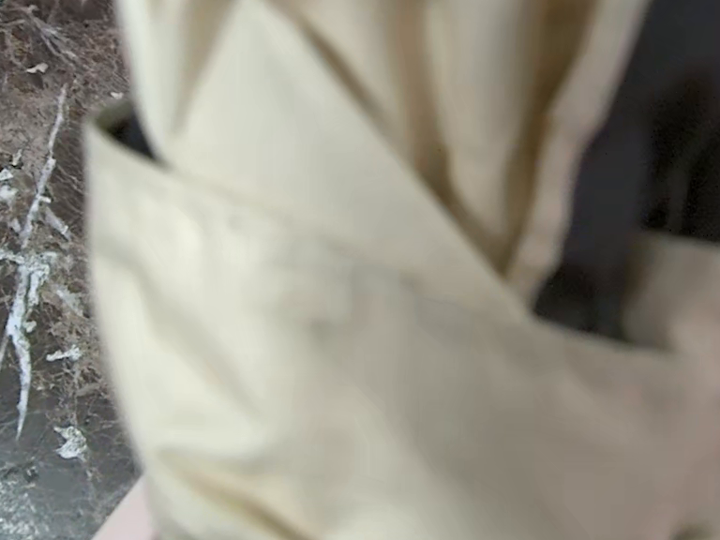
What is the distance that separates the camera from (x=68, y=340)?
1.026ft

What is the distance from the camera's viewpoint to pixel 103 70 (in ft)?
1.17

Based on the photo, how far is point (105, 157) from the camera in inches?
2.41

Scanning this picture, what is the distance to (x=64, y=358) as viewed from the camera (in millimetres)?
310

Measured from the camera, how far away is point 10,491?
29.3 centimetres

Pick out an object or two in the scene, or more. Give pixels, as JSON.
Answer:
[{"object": "cream folded umbrella", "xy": [392, 250]}]

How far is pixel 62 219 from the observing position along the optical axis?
0.33m

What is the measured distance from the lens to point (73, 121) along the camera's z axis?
13.69 inches

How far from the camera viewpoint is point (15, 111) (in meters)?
0.35
